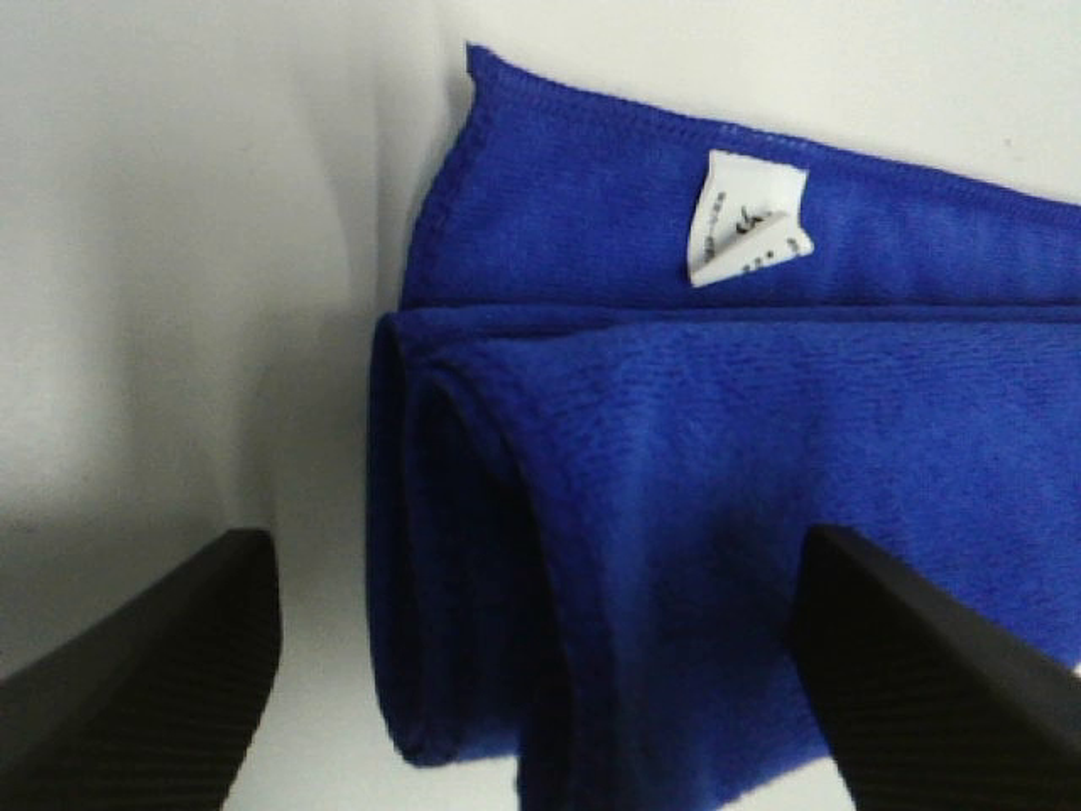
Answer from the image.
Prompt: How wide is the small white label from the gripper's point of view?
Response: 0.021 meters

